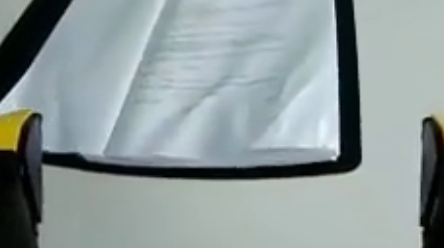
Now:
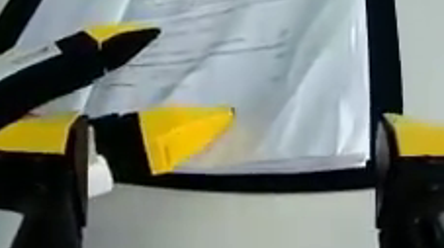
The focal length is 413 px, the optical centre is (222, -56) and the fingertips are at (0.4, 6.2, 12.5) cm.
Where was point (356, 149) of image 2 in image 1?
[331, 146]
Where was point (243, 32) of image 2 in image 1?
[246, 71]
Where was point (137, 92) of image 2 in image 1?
[163, 108]
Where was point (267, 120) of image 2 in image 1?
[265, 125]
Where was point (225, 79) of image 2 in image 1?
[233, 101]
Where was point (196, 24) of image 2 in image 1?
[207, 61]
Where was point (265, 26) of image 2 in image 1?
[262, 67]
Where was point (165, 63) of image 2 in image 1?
[184, 88]
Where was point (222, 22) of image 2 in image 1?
[228, 62]
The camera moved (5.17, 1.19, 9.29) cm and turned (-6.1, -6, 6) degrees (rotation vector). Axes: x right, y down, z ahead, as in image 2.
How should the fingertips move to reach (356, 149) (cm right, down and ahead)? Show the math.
Match in image 1: (331, 146)
Lens distortion: too large to triangulate
Depth ≈ 14.7 cm
Right of the camera ≈ 5.5 cm
Down from the camera ≈ 8.4 cm
From the fingertips = (right, down, depth) - fingertips = (5.5, 8.4, 14.7) - (0.4, 6.2, 12.5) = (5.1, 2.2, 2.2) cm
If I closed now, would that point be between the fingertips? no
